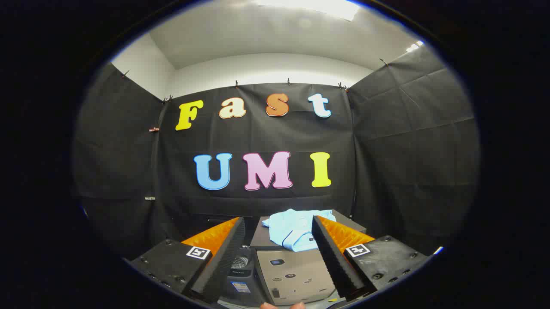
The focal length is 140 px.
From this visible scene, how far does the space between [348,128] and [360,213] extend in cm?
89.8

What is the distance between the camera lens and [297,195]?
104.5cm

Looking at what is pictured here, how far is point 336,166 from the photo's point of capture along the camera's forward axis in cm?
110.4

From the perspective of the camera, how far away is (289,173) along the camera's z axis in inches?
42.10

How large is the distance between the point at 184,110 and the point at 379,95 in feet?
5.843

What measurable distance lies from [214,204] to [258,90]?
1208 millimetres

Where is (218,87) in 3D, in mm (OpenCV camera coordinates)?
(-621, -860, 1178)

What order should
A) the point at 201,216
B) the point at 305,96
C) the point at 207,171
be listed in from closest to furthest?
1. the point at 201,216
2. the point at 207,171
3. the point at 305,96

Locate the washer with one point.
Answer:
(296, 274)

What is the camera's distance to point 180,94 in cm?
115.3

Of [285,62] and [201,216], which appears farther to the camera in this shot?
[285,62]

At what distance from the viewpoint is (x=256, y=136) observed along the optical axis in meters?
1.097

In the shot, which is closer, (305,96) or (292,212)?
(292,212)

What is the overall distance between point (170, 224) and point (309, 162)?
141.1 centimetres

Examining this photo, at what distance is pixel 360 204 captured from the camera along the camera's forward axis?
1.018 metres

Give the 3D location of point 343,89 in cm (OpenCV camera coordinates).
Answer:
(71.5, -88.4, 123.9)

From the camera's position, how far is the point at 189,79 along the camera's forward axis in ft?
3.905

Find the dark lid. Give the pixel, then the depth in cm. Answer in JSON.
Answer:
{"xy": [262, 236], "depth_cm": 42.9}

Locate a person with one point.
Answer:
(298, 306)

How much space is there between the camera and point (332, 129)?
45.58 inches
